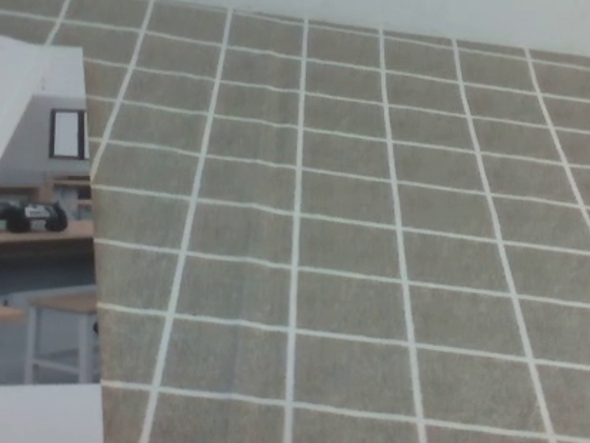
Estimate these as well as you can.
- How far are point <545, 386> and point <289, 93> from each other?
Options: 22 cm | 16 cm
- 22 cm
- Compare point <347, 386> with point <333, 87>: which one is closer to the camera?
Options: point <333, 87> | point <347, 386>
- point <347, 386>
- Point <56, 300> or point <289, 93>: which one is farther away from the camera?
Options: point <56, 300> | point <289, 93>
- point <289, 93>
- Looking at this photo, is point <209, 135> farther from the camera than point <545, 386>?
Options: Yes | No
- Yes
